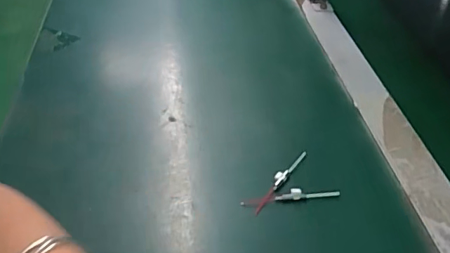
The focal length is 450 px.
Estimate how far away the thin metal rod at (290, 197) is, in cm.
41.7
